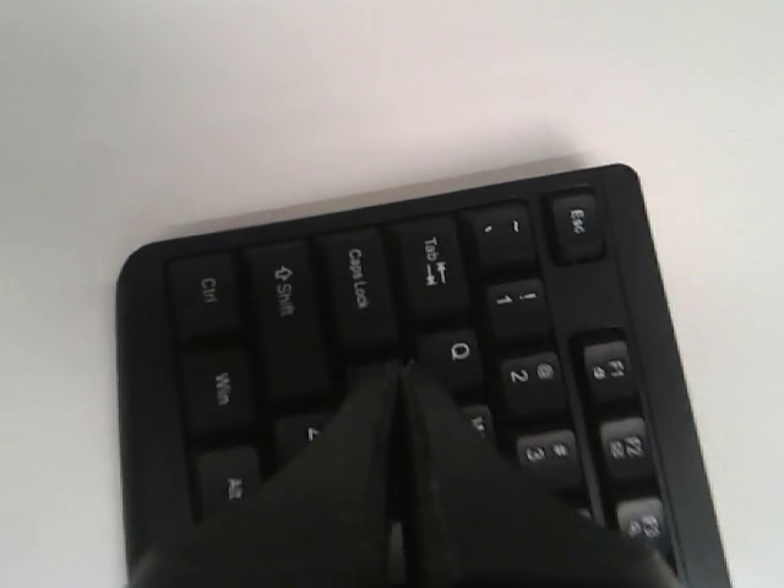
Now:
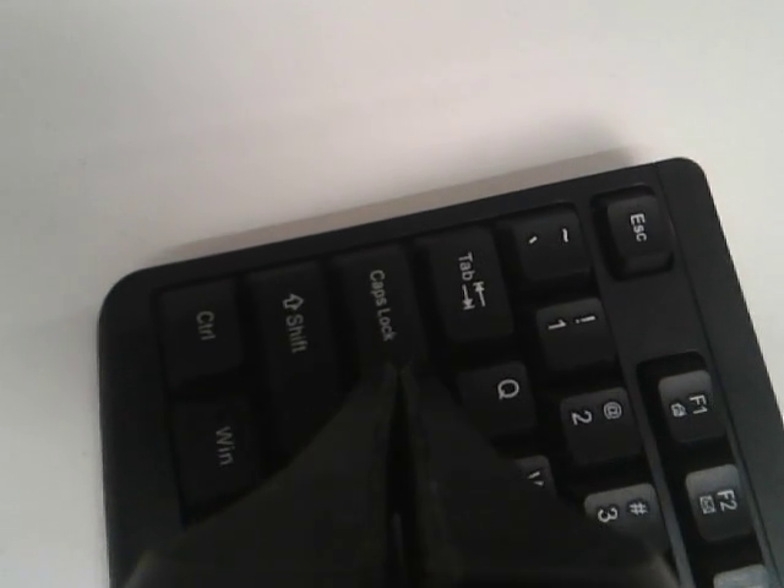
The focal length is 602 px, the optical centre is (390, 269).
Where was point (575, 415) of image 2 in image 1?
[513, 374]
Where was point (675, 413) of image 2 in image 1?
[596, 375]
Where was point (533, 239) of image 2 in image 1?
[488, 228]
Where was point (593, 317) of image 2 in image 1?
[534, 295]
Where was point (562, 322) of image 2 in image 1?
[509, 298]
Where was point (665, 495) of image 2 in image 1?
[584, 440]
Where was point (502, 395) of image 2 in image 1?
[455, 355]
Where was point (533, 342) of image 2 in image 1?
[483, 314]
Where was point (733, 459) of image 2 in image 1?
[641, 413]
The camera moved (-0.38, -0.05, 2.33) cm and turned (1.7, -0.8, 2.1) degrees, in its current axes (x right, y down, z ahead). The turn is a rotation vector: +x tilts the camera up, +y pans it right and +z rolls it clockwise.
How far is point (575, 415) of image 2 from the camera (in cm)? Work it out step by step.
Match in image 1: (513, 374)
Lens distortion: small
Without the rotation = (513, 374) rotated by (-1.7, 0.8, -2.1) degrees = (527, 388)
Parallax in x = 527 - 575 = -48 px
Pixels from centre = 527 - 390 = 137 px
Depth = (focal length · move right - pixels from centre · move ahead) / parallax = (602 · (-0.38) - 137 · 2.33) / (-48) = (-228.76 - 319.21) / (-48) = -547.97 / (-48) = 11.4 cm
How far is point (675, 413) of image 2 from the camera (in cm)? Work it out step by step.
Match in image 1: (596, 375)
Lens distortion: small
Without the rotation = (596, 375) rotated by (-1.7, 0.8, -2.1) degrees = (611, 386)
Parallax in x = 611 - 675 = -64 px
Pixels from centre = 611 - 390 = 221 px
Depth = (focal length · move right - pixels from centre · move ahead) / parallax = (602 · (-0.38) - 221 · 2.33) / (-64) = (-228.76 - 514.93) / (-64) = -743.69 / (-64) = 11.6 cm
